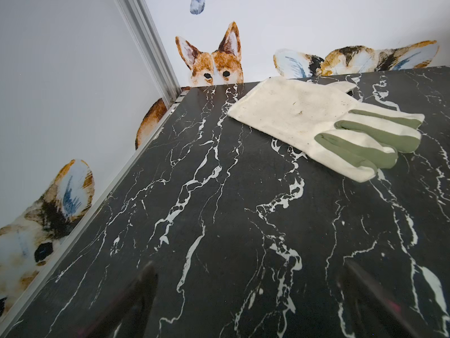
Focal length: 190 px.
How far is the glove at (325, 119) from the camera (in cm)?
29.5
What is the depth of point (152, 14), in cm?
38.5
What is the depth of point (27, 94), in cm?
23.7
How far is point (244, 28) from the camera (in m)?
0.38
